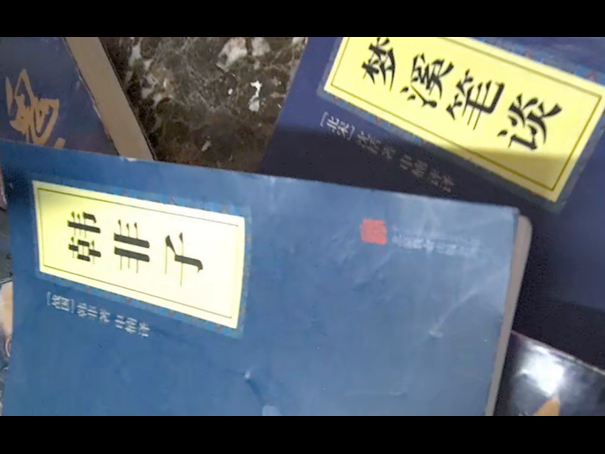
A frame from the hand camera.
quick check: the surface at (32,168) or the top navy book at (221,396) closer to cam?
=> the top navy book at (221,396)
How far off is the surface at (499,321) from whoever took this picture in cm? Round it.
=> 9 cm
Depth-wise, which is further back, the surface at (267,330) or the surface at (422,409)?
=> the surface at (267,330)
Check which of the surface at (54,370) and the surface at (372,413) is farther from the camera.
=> the surface at (54,370)
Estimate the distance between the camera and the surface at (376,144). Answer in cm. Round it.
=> 16 cm
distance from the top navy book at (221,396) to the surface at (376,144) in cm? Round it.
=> 9 cm
